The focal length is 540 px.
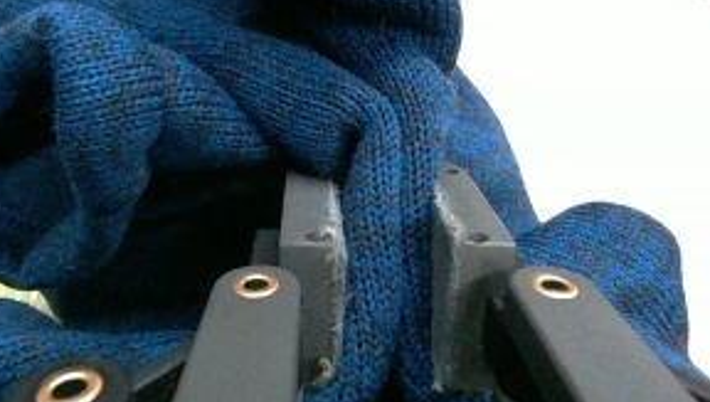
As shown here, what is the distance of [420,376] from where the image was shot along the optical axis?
0.289 feet

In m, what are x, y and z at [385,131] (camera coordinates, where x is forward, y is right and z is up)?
(0.090, 0.005, 0.012)

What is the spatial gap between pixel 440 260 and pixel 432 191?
1.3 centimetres

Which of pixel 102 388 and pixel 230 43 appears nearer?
pixel 102 388

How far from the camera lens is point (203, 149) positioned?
90 mm

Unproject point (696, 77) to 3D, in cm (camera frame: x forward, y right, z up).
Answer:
(51.1, 32.0, 11.7)

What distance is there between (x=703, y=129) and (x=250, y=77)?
494mm

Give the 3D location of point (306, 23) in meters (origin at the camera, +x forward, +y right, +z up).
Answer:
(0.097, -0.009, 0.033)

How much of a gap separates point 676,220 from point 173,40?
404 millimetres

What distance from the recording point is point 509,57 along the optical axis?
453 millimetres

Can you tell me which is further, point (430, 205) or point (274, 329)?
point (430, 205)

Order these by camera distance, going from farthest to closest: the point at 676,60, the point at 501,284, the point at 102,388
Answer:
the point at 676,60
the point at 501,284
the point at 102,388

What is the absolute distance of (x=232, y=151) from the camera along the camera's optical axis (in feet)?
0.304

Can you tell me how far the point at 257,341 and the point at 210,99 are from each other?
0.149ft

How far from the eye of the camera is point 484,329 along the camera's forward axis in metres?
0.082

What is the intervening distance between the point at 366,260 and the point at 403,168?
0.017 meters

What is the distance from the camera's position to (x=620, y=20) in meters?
0.532

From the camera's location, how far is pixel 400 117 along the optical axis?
9.4 cm

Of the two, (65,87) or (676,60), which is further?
(676,60)

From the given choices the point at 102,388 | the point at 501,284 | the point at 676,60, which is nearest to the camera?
the point at 102,388

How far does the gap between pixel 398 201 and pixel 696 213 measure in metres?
0.400

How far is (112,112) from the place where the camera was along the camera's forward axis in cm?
7.8

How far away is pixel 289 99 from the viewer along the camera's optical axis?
91 millimetres
